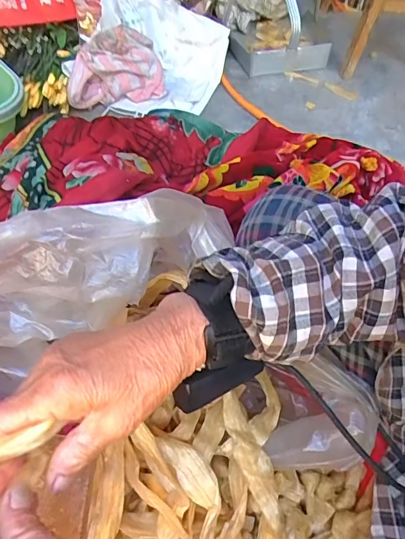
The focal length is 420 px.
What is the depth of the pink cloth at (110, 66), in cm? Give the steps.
Endpoints: (68, 80), (164, 80)
Actual size ≈ 23.4 cm
Apparent size = 164 - 68 = 96 px
Distance = focal length · actual size / apparent size = 420 · 23.4 / 96 = 102.4 cm
